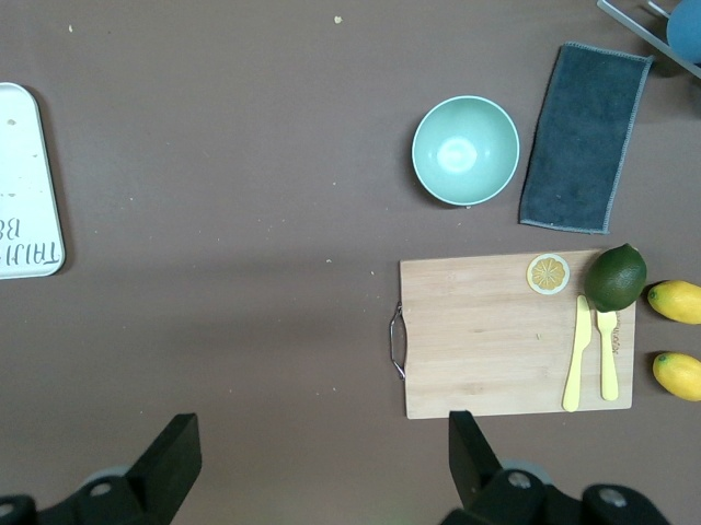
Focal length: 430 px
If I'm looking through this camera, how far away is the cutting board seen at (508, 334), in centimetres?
60.4 cm
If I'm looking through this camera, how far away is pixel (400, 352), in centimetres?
62.0 cm
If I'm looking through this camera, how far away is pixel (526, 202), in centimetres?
58.4 cm
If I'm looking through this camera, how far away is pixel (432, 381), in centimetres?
61.7 cm
